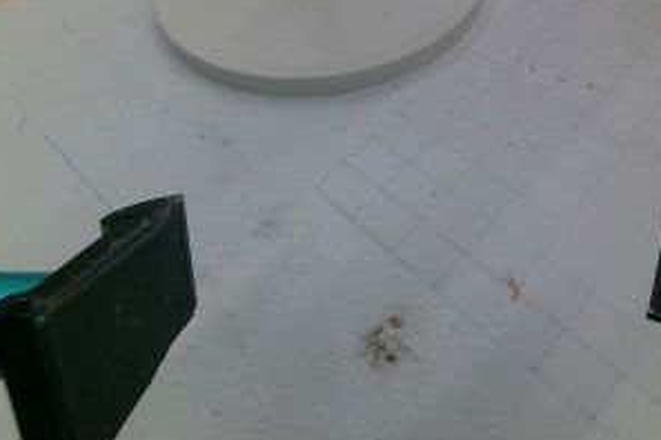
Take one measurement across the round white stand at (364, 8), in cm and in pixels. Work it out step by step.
Real span ≈ 19.4 cm
Opposite edges: (154, 8), (479, 8)
Span in pixels = 479 − 154 = 325 px
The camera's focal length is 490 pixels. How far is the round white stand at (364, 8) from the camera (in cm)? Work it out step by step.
Distance = focal length × real span ÷ span in pixels = 490 × 19.4 ÷ 325 = 29.2 cm
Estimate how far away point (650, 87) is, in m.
0.248
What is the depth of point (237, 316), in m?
0.198
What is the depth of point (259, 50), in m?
0.265
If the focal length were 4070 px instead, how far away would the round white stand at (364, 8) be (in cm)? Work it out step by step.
Distance = focal length × real span ÷ span in pixels = 4070 × 19.4 ÷ 325 = 242.9 cm
